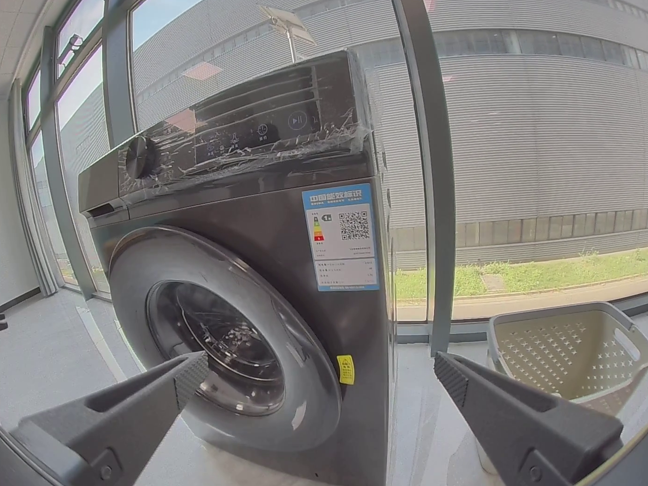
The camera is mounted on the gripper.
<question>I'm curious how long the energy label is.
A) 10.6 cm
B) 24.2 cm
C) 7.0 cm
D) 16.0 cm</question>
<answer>A)</answer>
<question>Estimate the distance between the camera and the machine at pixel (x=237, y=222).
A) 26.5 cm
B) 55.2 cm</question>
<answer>A)</answer>
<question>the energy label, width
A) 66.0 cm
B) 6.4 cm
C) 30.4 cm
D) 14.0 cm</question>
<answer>B)</answer>
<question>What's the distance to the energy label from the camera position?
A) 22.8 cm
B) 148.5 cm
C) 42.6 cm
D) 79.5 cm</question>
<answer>A)</answer>
